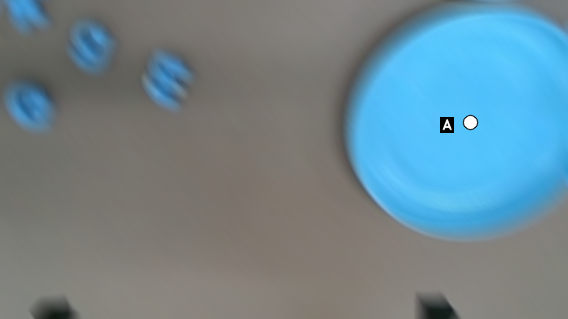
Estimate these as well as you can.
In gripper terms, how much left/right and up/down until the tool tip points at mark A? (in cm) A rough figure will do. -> right by 17 cm, up by 0 cm
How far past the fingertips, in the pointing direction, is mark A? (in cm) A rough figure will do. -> roughly 32 cm
